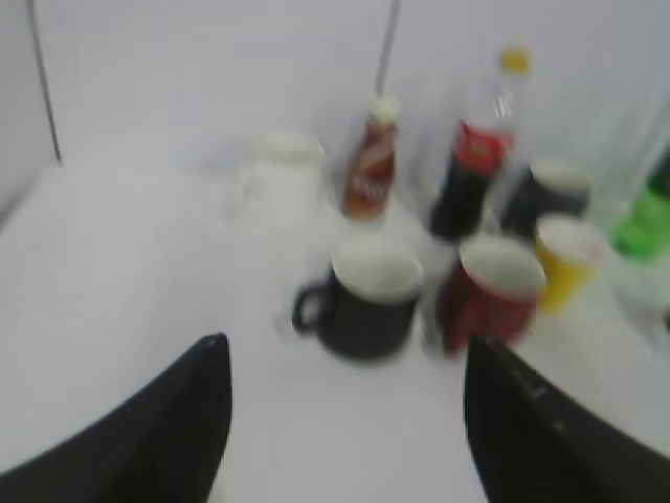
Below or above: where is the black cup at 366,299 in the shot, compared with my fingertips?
above
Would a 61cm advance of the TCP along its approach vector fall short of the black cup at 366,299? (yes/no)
no
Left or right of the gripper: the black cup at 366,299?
right
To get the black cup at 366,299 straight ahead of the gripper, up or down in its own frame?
down
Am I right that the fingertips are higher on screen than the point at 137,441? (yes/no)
yes
